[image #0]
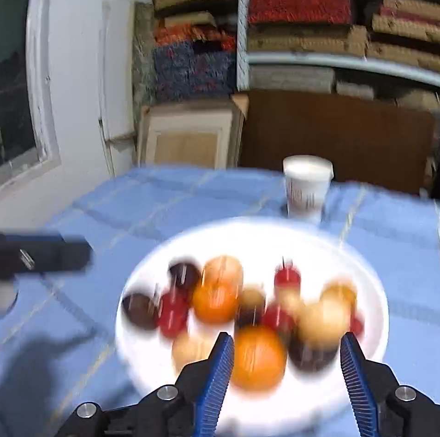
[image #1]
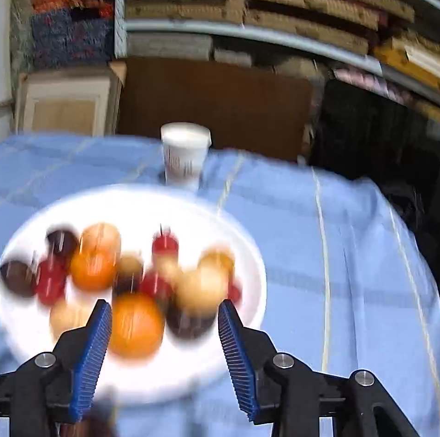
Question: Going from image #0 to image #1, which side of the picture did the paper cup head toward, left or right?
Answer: Left

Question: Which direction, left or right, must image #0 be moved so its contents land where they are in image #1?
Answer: Left

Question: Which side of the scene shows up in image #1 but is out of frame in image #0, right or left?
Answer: Right

